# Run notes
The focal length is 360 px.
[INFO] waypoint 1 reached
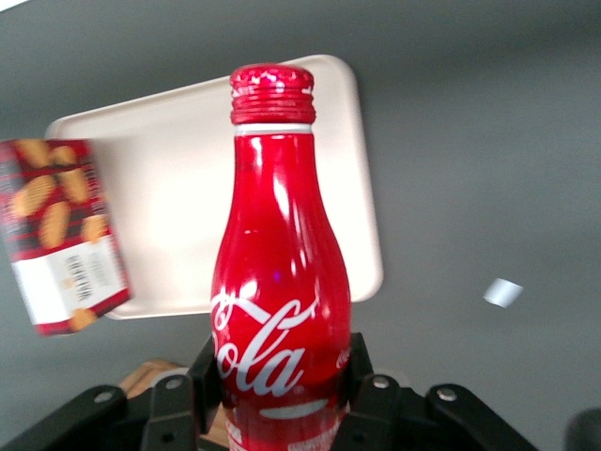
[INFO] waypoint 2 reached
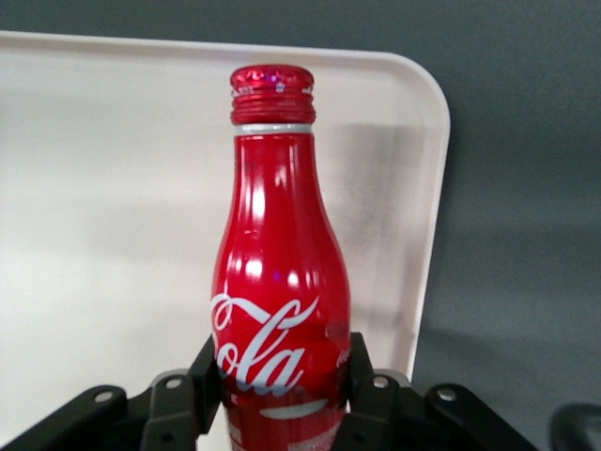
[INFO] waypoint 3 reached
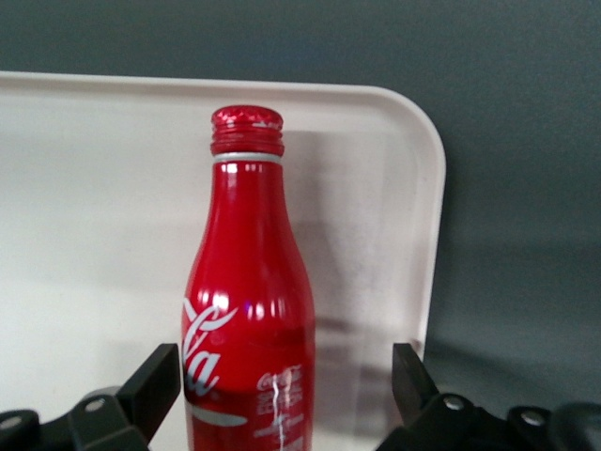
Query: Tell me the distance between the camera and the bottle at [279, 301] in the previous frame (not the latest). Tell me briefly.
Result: Looks like 0.101 m.
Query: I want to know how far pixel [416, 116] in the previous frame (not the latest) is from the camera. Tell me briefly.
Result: It's about 0.189 m away.
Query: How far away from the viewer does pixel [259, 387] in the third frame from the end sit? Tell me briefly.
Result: About 0.108 m from the camera.
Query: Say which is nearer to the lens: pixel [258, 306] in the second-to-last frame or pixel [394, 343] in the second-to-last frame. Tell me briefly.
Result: pixel [258, 306] in the second-to-last frame
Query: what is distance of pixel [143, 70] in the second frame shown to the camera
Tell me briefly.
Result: Depth: 0.208 m.
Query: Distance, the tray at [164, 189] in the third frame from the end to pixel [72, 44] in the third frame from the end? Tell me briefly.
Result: About 0.206 m apart.
